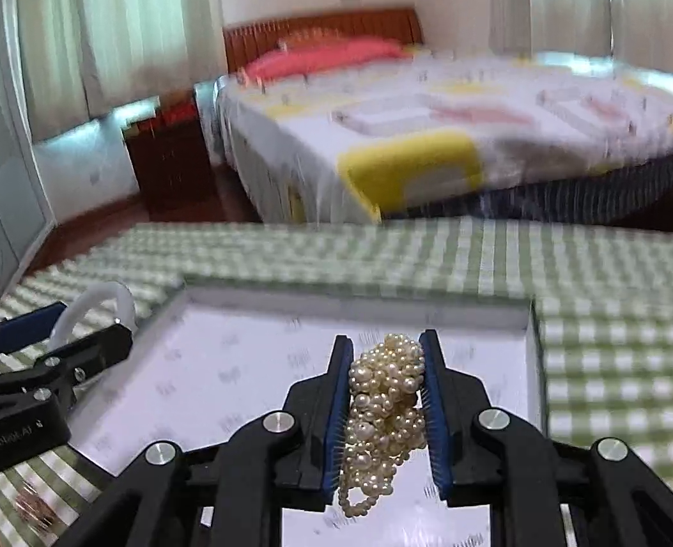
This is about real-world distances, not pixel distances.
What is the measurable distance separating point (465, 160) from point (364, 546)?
51.6 centimetres

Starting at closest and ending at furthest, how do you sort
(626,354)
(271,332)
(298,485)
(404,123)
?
1. (298,485)
2. (626,354)
3. (271,332)
4. (404,123)

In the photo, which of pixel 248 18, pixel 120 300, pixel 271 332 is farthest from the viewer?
pixel 248 18

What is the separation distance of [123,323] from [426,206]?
1.533 ft

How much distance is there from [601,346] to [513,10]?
1.99 m

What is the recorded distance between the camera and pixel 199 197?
218.7 cm

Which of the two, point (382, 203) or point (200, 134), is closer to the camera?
point (382, 203)

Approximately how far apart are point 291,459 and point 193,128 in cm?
222.0

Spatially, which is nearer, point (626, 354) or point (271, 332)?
point (626, 354)

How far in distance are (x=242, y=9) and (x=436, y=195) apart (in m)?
2.31

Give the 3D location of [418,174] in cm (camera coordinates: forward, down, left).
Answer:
(53.5, -14.0, -11.5)

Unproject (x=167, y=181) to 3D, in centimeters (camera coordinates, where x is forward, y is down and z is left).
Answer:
(206.3, -51.1, 98.1)

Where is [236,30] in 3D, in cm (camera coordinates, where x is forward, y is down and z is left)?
(206.8, -149.9, 67.8)

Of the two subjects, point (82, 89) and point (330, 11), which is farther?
point (330, 11)

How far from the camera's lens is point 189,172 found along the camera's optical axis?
2.09 meters

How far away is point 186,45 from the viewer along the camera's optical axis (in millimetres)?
1973

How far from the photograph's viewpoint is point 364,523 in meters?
0.19

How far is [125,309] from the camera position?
186 mm

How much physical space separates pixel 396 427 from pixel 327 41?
2329mm

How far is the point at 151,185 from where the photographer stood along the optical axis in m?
2.04

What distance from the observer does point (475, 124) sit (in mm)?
599

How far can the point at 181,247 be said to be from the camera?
0.53 meters

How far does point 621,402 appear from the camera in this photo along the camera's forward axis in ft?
0.69
